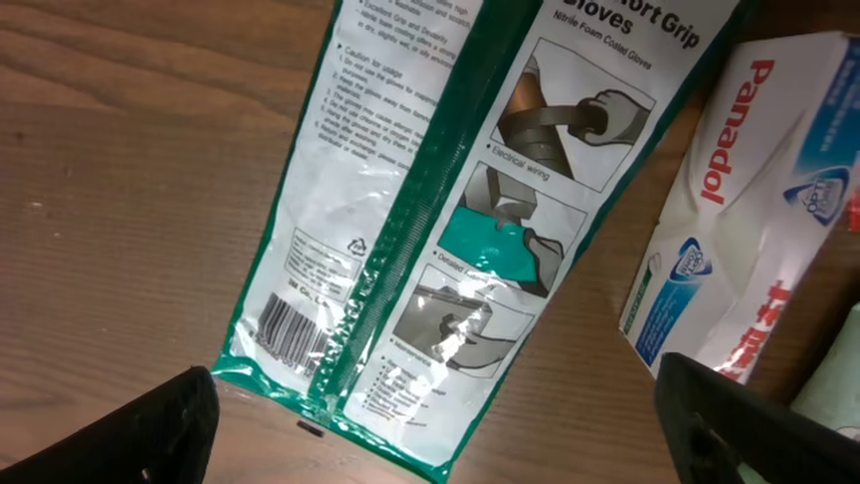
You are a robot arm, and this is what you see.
Along the approach direction, how far must the gripper still advance to reach the packet at pixel (437, 214)? Reply in plain English. The forward distance from the fingertips along the gripper's pointing direction to the packet at pixel (437, 214) is 3.7 in.
How far am I from the barcode at pixel (290, 336), measured at the fingertips? Reply in plain English. The barcode at pixel (290, 336) is located 5.2 in from the end effector's fingertips.
